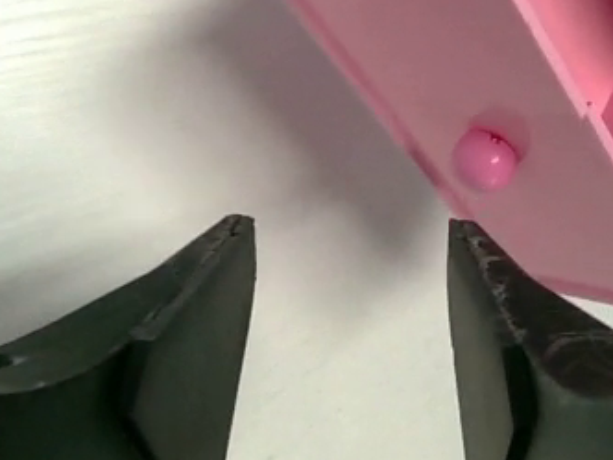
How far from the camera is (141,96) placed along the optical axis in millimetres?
264

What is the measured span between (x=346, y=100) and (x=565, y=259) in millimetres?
128

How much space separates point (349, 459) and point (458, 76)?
0.210 metres

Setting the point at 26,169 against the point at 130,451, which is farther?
the point at 26,169

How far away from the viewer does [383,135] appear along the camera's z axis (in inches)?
13.22

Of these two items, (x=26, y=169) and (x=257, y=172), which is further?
(x=257, y=172)

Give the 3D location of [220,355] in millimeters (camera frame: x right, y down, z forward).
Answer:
(-14, 20, 124)

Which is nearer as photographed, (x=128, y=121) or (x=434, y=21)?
(x=434, y=21)

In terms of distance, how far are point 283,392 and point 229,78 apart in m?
0.132

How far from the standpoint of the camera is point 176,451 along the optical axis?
101 millimetres

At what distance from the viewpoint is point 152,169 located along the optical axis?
0.270 meters

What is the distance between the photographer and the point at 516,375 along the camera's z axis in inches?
3.02

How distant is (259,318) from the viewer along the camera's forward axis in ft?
0.997

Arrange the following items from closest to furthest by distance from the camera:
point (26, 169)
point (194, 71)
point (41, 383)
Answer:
point (41, 383) → point (26, 169) → point (194, 71)

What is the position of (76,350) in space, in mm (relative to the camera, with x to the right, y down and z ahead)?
(-25, 13, 85)

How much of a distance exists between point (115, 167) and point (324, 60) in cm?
10.3

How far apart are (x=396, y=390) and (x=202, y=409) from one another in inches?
9.98

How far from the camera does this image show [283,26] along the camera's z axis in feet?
0.974

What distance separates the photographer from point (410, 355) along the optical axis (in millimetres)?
360

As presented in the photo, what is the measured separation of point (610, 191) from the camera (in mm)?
193

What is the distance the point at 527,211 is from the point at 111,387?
17.6cm

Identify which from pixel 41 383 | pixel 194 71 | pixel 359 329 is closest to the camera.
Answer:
pixel 41 383

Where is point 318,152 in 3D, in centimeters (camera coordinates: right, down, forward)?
(0.6, -3.4, 31.4)
